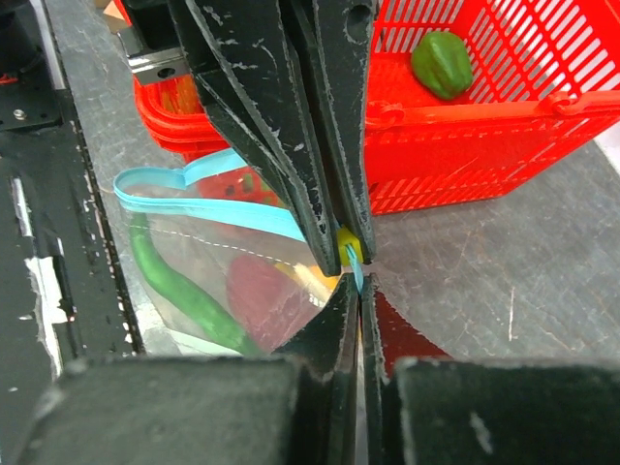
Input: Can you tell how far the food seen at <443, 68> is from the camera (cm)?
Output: Its depth is about 57.2cm.
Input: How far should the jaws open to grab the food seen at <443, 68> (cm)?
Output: 7.7cm
